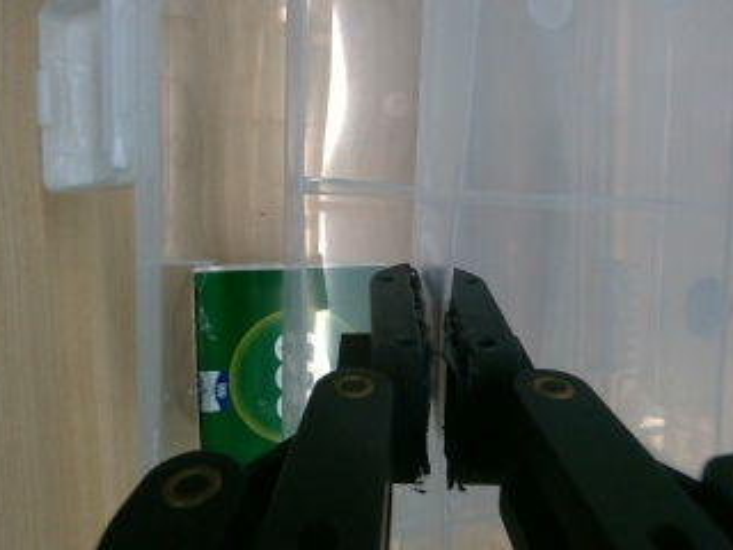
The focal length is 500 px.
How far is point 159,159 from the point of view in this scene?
0.248 metres

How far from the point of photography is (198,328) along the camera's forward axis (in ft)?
0.596

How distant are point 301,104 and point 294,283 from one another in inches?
4.59

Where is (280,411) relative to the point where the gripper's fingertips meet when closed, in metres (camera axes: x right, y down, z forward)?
(-0.044, 0.045, 0.078)

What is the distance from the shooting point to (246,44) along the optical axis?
0.260 meters

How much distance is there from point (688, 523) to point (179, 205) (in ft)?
0.808

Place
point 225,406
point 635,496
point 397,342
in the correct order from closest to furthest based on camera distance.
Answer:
point 635,496 → point 397,342 → point 225,406

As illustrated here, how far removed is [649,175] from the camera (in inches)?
8.45

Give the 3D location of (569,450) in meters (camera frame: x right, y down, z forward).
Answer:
(0.025, 0.022, 0.061)

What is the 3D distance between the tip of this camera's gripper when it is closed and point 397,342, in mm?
29

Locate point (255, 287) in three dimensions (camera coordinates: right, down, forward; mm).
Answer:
(-41, 5, 185)

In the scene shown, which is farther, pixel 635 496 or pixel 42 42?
pixel 42 42

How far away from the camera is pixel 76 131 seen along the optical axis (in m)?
0.182

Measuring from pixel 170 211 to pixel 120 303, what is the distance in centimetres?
5.1

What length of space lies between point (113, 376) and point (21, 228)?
0.264ft

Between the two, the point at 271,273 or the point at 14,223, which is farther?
the point at 14,223

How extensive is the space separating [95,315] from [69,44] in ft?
0.398

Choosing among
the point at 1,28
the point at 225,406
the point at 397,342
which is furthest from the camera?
the point at 1,28

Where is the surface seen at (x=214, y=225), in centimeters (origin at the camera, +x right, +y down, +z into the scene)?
(-7.8, -2.5, 25.9)

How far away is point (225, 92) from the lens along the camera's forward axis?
0.258m

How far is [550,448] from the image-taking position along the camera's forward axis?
62 millimetres

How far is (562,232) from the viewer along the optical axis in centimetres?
20.4

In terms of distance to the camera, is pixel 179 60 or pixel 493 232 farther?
pixel 179 60

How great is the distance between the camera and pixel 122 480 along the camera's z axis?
24.9 cm

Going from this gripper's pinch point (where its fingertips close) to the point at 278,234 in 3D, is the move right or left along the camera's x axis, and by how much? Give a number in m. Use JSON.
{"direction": "left", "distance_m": 0.059}

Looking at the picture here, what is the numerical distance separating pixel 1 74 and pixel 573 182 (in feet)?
0.835

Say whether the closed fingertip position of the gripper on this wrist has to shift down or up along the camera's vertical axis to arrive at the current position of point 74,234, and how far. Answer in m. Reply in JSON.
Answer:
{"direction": "up", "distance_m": 0.025}
